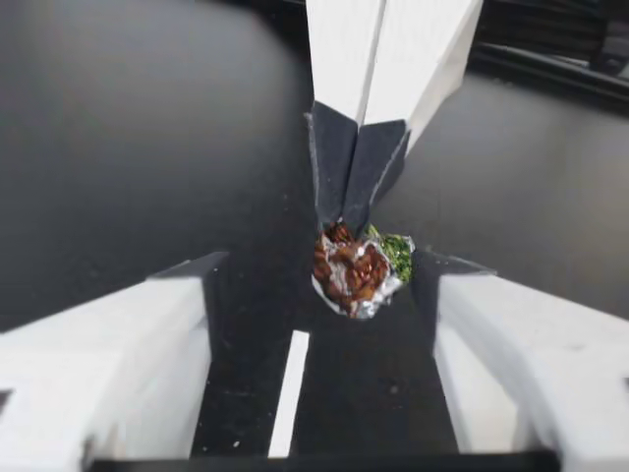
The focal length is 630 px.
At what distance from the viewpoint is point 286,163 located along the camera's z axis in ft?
1.397

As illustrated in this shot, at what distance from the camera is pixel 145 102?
0.435 m

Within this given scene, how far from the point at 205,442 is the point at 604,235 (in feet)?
1.039

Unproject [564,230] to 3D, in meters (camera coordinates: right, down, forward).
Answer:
(0.164, -0.002, 0.446)

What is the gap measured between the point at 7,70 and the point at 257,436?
30.5cm

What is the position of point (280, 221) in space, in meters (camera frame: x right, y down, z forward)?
(-0.033, -0.007, 0.391)

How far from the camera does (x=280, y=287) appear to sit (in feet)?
1.177

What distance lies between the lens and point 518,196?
460 millimetres

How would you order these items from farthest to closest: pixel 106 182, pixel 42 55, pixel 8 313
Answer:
pixel 42 55 > pixel 106 182 > pixel 8 313

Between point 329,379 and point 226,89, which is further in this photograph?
point 226,89

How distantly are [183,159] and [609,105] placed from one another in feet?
1.283

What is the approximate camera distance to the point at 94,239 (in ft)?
1.152

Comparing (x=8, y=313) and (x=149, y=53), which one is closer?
(x=8, y=313)

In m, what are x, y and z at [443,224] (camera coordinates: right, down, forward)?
(0.074, -0.005, 0.422)

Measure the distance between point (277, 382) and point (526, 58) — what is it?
0.396m

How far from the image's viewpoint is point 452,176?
0.458 meters

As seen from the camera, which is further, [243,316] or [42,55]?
[42,55]

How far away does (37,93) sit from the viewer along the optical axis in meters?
0.416

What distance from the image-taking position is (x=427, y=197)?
0.436m

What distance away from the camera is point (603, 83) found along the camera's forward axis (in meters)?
0.574

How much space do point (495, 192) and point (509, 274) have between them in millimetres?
76

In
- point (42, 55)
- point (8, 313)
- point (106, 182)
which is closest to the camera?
point (8, 313)

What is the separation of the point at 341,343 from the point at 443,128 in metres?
0.222
